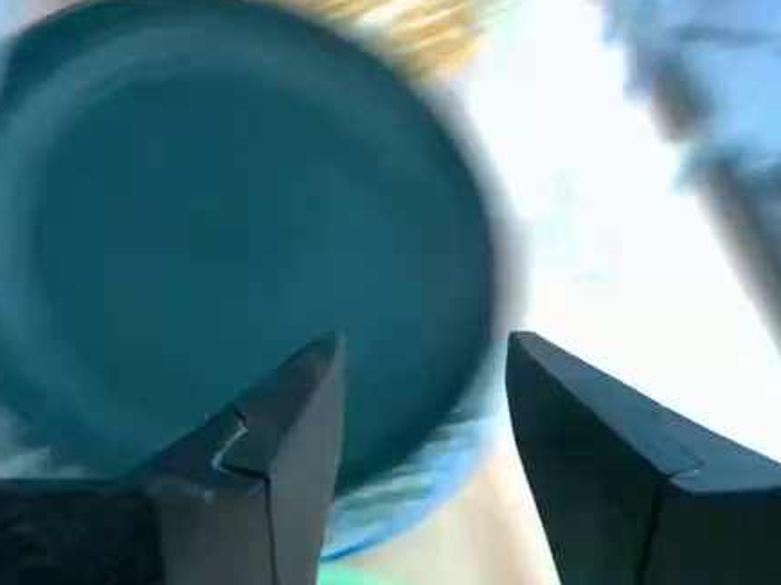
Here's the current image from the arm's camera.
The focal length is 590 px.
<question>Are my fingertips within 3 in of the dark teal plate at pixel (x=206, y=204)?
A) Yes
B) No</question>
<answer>B)</answer>
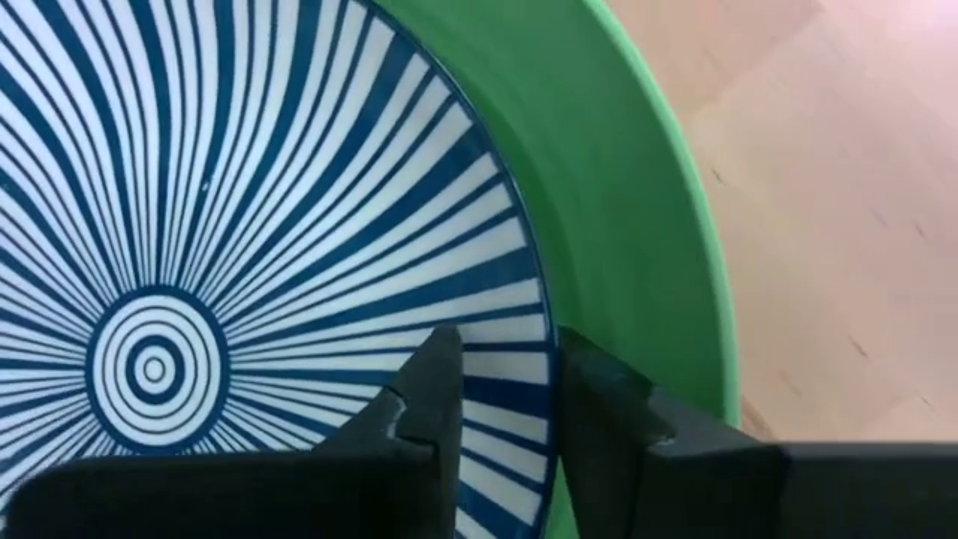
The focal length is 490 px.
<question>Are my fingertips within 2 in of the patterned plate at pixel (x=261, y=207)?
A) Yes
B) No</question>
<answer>B)</answer>
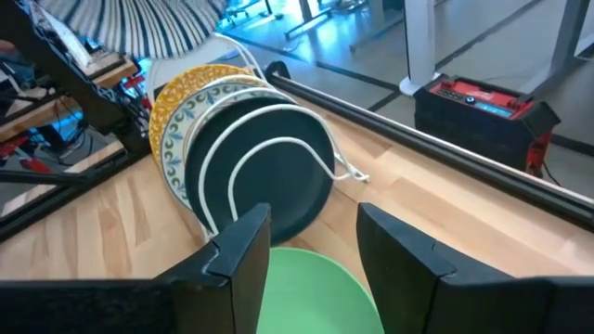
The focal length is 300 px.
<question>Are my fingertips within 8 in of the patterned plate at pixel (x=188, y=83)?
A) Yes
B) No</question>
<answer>B)</answer>
